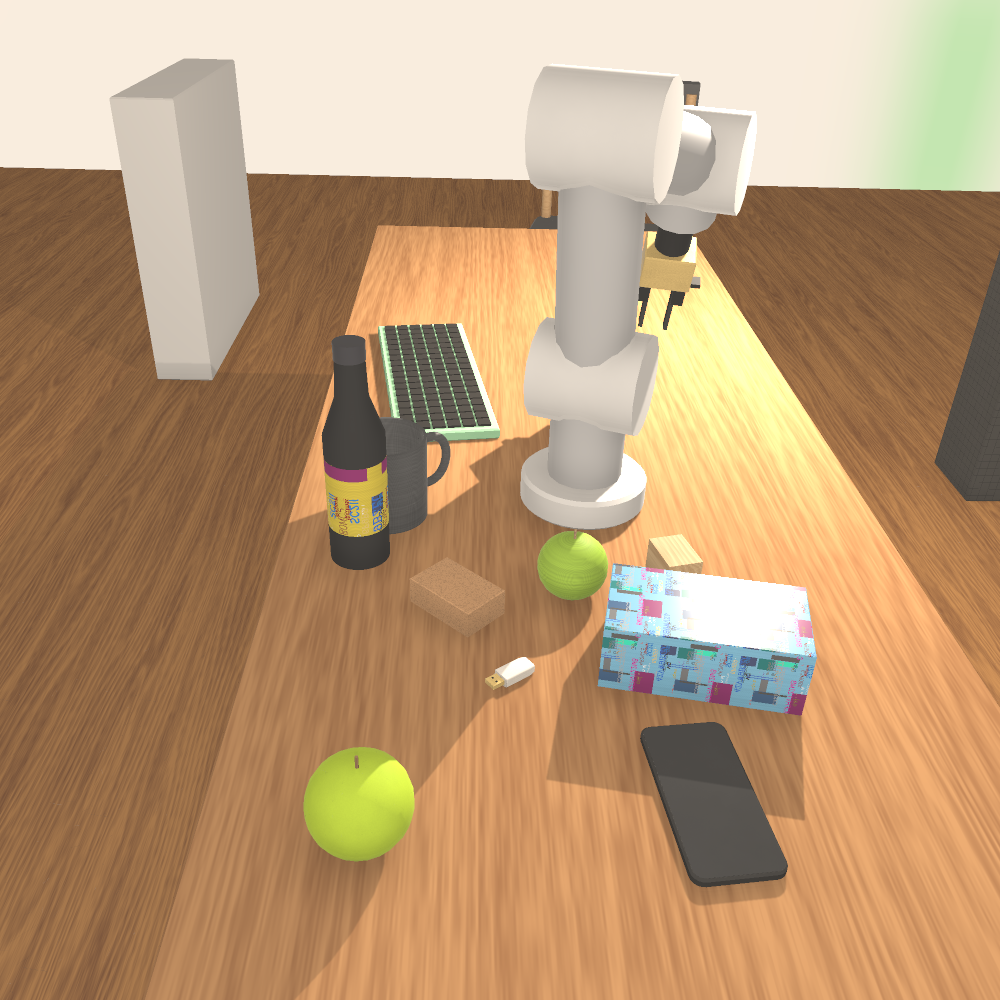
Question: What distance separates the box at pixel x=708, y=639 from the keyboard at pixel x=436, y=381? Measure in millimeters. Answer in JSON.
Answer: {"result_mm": 641}

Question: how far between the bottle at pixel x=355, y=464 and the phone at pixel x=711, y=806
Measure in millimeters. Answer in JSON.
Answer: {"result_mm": 431}

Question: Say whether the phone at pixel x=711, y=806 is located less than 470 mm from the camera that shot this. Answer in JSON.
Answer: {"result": false}

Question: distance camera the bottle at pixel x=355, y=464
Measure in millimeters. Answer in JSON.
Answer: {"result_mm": 891}

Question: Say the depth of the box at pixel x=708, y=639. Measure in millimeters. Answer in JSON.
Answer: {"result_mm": 779}

